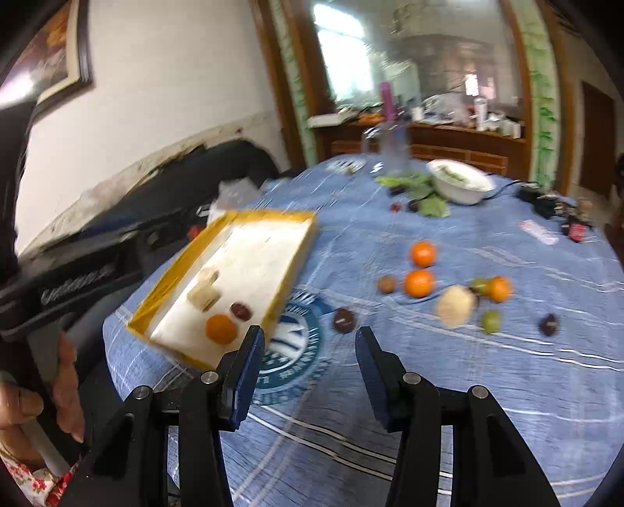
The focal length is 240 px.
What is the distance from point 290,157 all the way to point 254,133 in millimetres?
322

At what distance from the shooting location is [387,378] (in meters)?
0.08

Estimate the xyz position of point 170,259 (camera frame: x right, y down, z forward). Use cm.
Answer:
(-27.5, -2.0, 42.3)

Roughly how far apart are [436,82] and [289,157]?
358.5 centimetres

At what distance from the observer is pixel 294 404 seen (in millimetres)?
189

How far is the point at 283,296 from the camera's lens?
0.28 m

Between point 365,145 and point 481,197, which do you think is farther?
point 365,145

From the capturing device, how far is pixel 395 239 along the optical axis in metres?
0.35

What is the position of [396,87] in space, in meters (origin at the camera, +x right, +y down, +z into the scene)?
(1.357, -2.797, 2.723)

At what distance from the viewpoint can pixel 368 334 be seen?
0.11m

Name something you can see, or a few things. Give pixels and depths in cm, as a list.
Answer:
- round printed emblem [296,351]: 23.6 cm
- dark brown fruit [344,320]: 23.8 cm
- smaller orange fruit [499,288]: 21.1 cm
- small brown fruit [386,284]: 26.1 cm

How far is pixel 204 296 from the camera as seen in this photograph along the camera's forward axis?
0.29 m

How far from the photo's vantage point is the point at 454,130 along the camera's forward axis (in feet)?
2.66

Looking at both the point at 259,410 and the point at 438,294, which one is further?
the point at 438,294

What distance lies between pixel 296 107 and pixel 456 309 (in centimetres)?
167.8

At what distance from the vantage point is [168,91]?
91.9 centimetres

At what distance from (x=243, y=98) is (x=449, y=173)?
1.55m

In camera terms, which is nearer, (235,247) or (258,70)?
(235,247)
